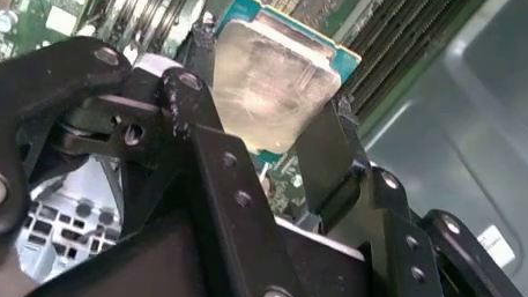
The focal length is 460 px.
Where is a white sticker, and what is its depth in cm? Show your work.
Position in the image: (492, 239)
Edge pixels: (484, 230), (509, 263)
Size in the image = √((509 - 484)² + (263 - 230)²) = 41 px
Real size ≈ 1.6 cm
Distance = focal length · real size / size in the image = 460 · 1.6 / 41 = 18.0 cm
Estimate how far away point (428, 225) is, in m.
0.112
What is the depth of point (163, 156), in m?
0.100
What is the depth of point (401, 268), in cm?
8.4
